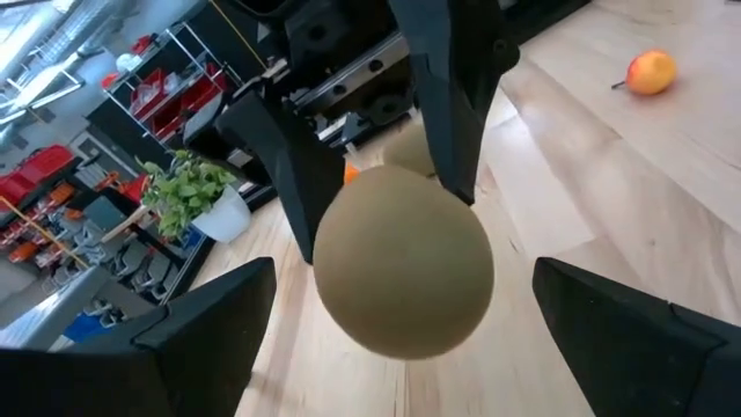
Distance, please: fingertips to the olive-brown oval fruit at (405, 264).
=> 23 millimetres
